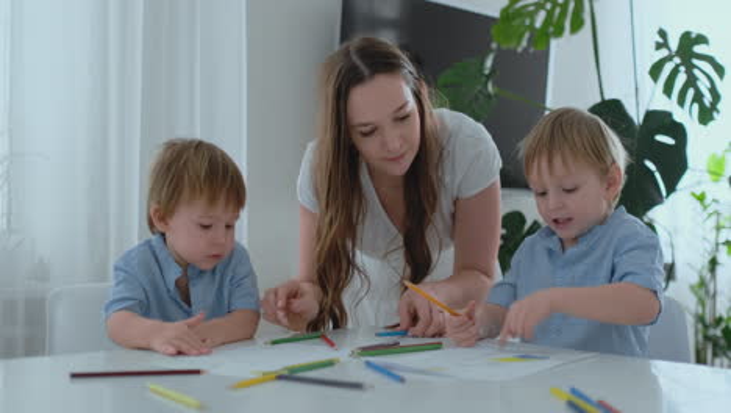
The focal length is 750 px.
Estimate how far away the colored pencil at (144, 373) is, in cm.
93.8
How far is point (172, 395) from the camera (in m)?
0.794
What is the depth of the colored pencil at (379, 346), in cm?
112.0
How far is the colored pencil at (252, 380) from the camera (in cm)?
86.1
